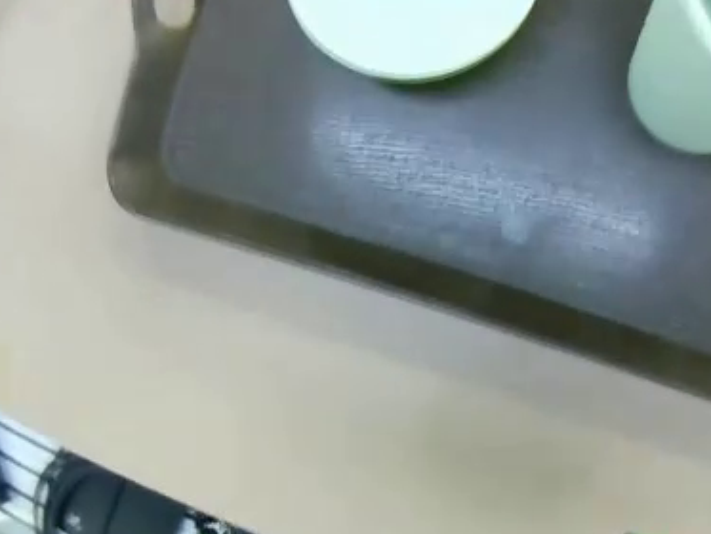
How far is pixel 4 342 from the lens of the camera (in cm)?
40.9

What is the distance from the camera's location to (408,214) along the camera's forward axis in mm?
337

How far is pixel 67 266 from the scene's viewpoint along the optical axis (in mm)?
392

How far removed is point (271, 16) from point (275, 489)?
0.256 meters

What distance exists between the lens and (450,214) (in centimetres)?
33.3

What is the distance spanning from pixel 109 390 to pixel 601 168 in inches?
11.79

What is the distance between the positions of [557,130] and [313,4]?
0.128m

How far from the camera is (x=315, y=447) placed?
0.363 meters

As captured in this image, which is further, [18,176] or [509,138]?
[18,176]

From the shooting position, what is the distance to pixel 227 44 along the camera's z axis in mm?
355

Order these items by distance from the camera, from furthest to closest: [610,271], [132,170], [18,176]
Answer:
[18,176]
[132,170]
[610,271]

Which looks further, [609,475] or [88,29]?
[88,29]

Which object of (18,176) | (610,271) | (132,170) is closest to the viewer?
(610,271)

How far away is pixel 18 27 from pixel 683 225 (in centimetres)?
40.6

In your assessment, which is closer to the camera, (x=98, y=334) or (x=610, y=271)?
(x=610, y=271)

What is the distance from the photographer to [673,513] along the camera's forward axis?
0.319m

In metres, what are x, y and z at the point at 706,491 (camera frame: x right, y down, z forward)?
(0.182, 0.114, 0.314)

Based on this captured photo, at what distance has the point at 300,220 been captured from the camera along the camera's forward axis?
349 millimetres

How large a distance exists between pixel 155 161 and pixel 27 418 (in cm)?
19.0

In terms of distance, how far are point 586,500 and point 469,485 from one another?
0.204 feet

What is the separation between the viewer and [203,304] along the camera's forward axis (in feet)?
1.222

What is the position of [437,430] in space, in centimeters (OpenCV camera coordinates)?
(4.2, 8.4, 34.7)

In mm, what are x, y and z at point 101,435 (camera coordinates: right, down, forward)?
(-157, 99, 395)
